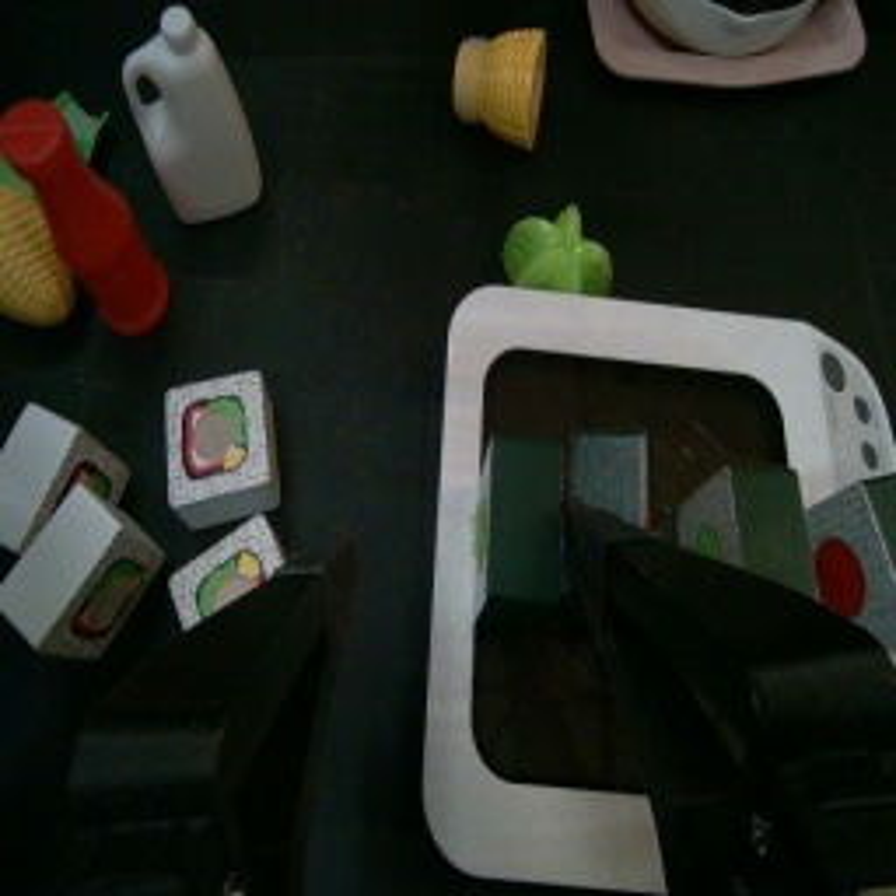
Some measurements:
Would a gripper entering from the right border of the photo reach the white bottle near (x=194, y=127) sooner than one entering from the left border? no
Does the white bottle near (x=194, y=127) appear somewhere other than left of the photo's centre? no
